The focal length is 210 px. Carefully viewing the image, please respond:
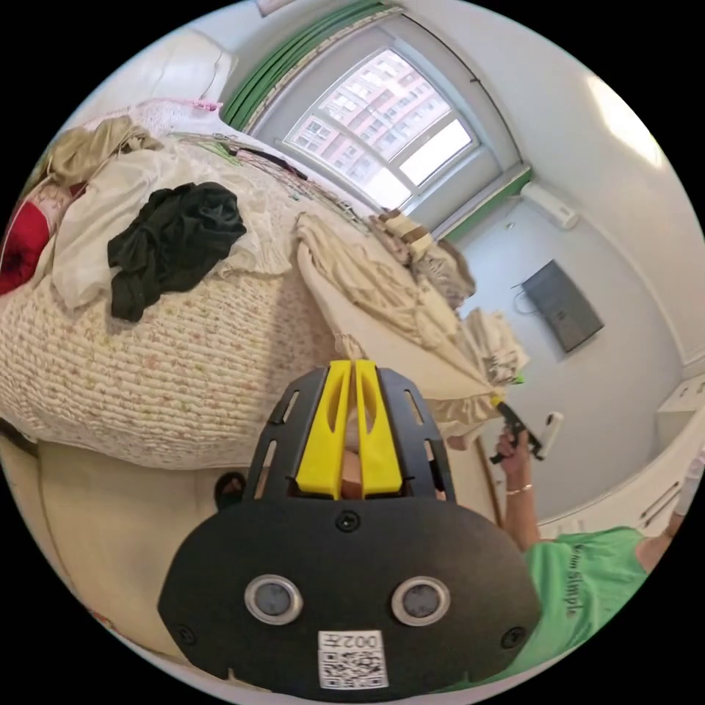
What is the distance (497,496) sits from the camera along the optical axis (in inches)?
73.20

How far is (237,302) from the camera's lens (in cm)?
25.0

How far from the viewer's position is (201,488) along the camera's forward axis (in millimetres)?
469

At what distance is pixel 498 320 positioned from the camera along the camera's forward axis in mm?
809

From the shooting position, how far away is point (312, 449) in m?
0.071

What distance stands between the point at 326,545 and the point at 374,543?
12 millimetres

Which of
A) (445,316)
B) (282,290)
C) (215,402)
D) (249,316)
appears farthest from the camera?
(445,316)

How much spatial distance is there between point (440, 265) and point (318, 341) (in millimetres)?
955

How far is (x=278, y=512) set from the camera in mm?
46

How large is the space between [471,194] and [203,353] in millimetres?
3335

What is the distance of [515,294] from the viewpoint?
198.9 cm

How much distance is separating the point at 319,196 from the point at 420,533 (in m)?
1.182

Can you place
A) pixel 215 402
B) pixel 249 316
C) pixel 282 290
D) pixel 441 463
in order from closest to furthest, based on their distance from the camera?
1. pixel 441 463
2. pixel 215 402
3. pixel 249 316
4. pixel 282 290

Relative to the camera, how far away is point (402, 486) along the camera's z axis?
0.062m

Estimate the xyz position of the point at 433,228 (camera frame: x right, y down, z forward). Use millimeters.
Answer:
(1063, -1825, 2445)

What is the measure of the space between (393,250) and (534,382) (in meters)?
2.073

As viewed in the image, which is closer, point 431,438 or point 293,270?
point 431,438

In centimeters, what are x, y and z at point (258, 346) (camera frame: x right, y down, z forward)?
(-13.0, -1.6, 25.3)

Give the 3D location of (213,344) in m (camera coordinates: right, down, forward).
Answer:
(-0.166, -0.017, 0.205)

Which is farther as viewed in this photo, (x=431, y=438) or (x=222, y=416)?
(x=222, y=416)

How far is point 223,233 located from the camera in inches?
8.04

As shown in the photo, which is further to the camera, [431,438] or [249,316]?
[249,316]

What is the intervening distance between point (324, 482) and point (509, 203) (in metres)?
3.638
